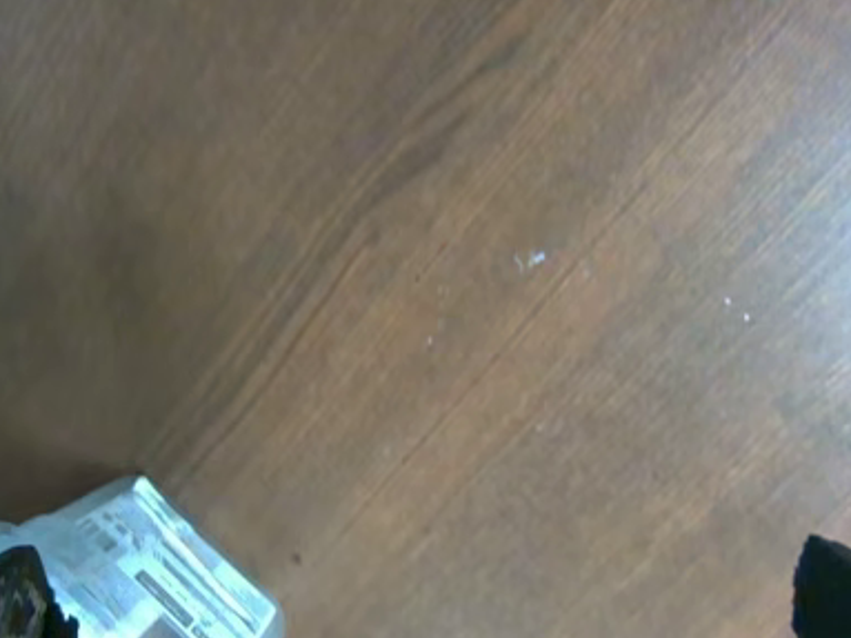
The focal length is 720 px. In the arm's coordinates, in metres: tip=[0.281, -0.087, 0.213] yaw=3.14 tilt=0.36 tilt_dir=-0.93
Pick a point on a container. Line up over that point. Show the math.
Container: pixel (183, 623)
Spot straight below the gripper: (511, 333)
Error right in the picture ≈ -0.128 m
Error up in the picture ≈ -0.118 m
Picture right, in the arm's axes = (cos(yaw), sin(yaw)) = (cos(3.14), sin(3.14)) = (-1.000, 0.002)
Picture up, in the arm's axes = (-sin(yaw), cos(yaw)) = (-0.002, -1.000)
Move = error right * picture right + error up * picture up = -0.128 * (-1.000, 0.002) + (-0.118) * (-0.002, -1.000) = (0.128, 0.118) m
New position = tip + move = (0.281, -0.087) + (0.128, 0.118) = (0.409, 0.031) m
Distance to move = sqrt(0.128^2 + 0.118^2) = 0.174 m
Lined up to begin with (within 0.02 m)? 0.174 >= 0.02, so no
